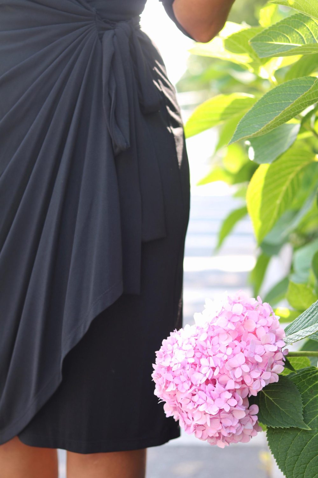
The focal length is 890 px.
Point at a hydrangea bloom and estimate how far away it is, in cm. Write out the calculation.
Location: (220, 368)
Endpoints: (188, 432), (257, 296)
Size in the image = sqrt((257 - 188)^2 + (432 - 296)^2) = 153 px
Physical size ≈ 16.4 cm
Distance = focal length * physical size / size in the image = 890 * 16.4 / 153 = 95.4 cm
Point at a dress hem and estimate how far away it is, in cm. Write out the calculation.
Location: (100, 444)
Endpoints: (22, 442), (178, 437)
Size in the image = sqrt((178 - 22)^2 + (442 - 437)^2) = 156 px
Physical size ≈ 21.7 cm
Distance = focal length * physical size / size in the image = 890 * 21.7 / 156 = 123.8 cm
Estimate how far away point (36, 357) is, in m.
1.209
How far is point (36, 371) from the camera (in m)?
1.208
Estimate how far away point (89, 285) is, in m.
1.187
